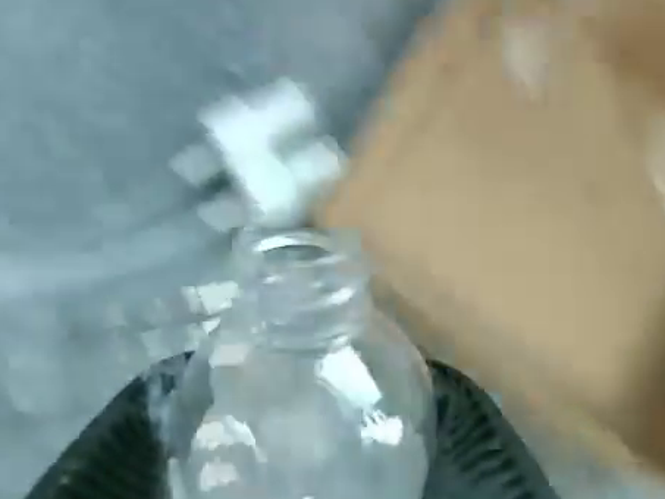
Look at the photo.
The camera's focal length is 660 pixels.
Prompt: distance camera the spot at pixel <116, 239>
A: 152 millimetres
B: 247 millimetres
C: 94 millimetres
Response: B

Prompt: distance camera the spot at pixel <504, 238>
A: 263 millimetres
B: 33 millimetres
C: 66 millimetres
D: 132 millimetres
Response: A

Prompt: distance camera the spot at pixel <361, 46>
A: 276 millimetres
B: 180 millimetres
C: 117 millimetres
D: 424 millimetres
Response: A

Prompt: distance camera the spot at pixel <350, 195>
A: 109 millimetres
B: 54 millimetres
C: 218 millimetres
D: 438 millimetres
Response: C

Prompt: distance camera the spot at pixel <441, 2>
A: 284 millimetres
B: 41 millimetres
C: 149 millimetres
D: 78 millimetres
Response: A

